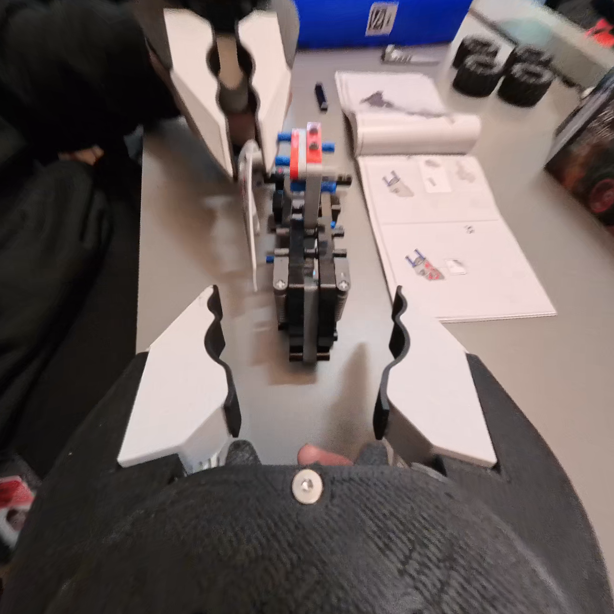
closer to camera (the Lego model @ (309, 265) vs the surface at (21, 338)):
the Lego model @ (309, 265)
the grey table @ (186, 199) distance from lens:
24.2 cm
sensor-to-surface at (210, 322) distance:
9.9 cm
